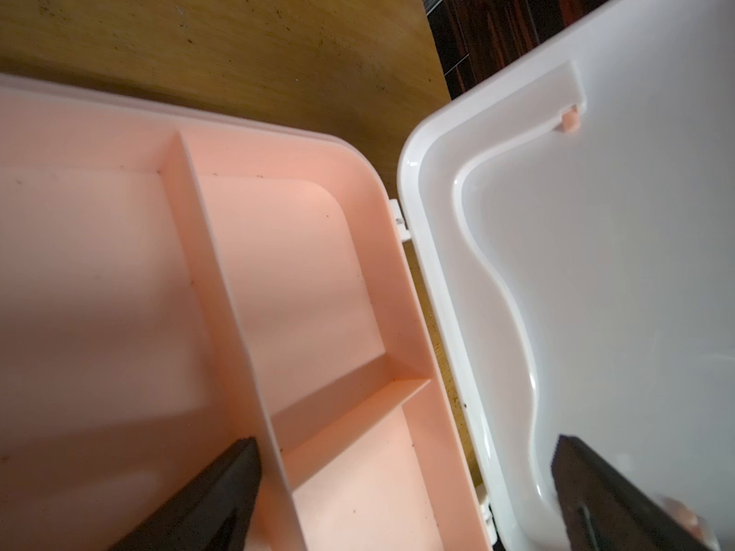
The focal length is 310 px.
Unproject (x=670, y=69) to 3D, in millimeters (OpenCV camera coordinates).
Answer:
(117, -75, 108)

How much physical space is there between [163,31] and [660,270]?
32.9 centimetres

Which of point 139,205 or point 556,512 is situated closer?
point 139,205

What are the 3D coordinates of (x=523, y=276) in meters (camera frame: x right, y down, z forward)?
(0.085, 0.001, 0.159)

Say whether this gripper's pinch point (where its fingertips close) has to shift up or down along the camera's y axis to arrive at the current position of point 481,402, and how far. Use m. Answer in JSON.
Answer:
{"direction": "down", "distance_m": 0.023}

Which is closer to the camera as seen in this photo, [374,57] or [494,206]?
[494,206]

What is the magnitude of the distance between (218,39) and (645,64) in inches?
11.29

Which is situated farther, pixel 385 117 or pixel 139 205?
pixel 385 117

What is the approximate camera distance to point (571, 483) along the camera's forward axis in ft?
0.279

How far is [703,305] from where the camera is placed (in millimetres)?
112

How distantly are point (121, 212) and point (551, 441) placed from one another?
0.236 metres

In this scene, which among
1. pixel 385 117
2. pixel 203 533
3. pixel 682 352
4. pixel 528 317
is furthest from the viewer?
pixel 385 117

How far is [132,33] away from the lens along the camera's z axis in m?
0.220

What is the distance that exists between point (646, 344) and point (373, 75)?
0.395 m

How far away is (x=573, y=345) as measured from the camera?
0.148 meters

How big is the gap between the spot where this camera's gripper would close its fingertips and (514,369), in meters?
0.105

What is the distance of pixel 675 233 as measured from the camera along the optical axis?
0.114 metres

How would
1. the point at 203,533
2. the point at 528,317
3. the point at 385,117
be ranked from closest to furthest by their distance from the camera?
the point at 203,533, the point at 528,317, the point at 385,117

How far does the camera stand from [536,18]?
464 mm

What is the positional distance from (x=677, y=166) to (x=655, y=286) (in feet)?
0.153

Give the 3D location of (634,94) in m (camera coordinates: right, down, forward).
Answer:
(0.110, -0.070, 0.116)

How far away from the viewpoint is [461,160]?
16.8 cm

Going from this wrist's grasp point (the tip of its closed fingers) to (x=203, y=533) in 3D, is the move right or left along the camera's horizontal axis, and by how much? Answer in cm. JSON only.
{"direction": "left", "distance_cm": 4.3}

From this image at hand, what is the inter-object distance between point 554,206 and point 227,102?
244mm

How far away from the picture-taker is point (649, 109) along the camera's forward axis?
114 mm

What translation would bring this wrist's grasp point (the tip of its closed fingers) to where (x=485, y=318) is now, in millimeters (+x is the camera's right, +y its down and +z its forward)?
(58, -28, 79)

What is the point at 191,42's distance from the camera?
0.806ft
